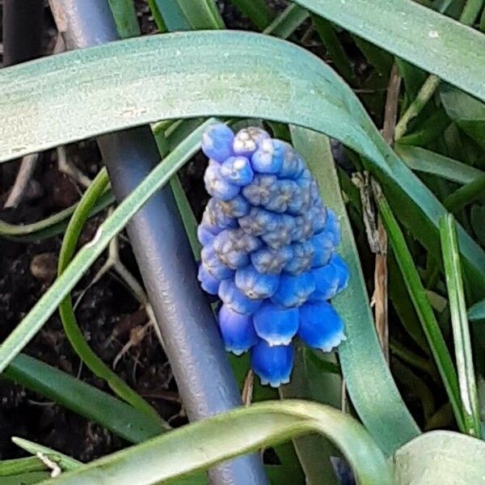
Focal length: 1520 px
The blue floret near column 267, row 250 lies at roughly 0.168 metres from the camera.
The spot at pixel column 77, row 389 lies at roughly 0.239 metres from the camera.
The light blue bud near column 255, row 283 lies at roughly 0.169 metres from the camera.
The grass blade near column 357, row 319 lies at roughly 0.187 metres from the camera.
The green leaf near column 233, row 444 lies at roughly 0.160 metres from the camera.
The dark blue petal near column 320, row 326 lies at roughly 0.178 metres from the camera.
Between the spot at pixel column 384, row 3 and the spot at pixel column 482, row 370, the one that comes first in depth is the spot at pixel column 384, row 3.
